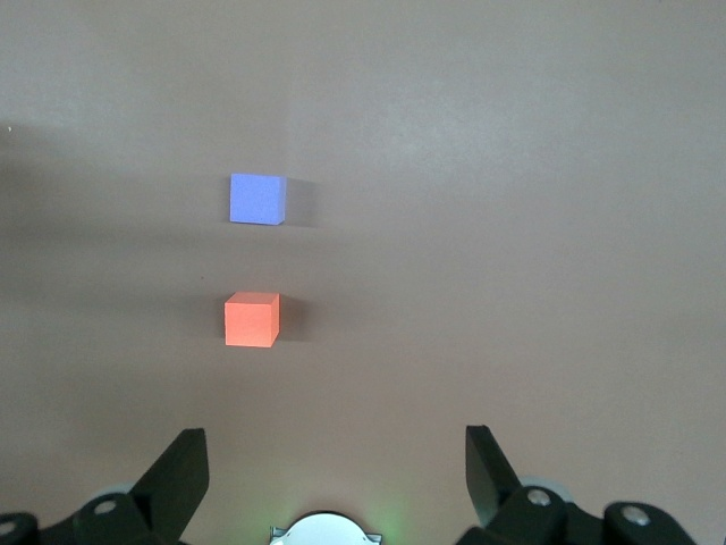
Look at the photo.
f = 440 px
depth reading for the point at (197, 194): 602 mm.
the point at (649, 120) depth (from camera): 582 mm.
viewer distance to the point at (472, 366): 661 mm.
the point at (564, 360) distance to camera: 659 mm.
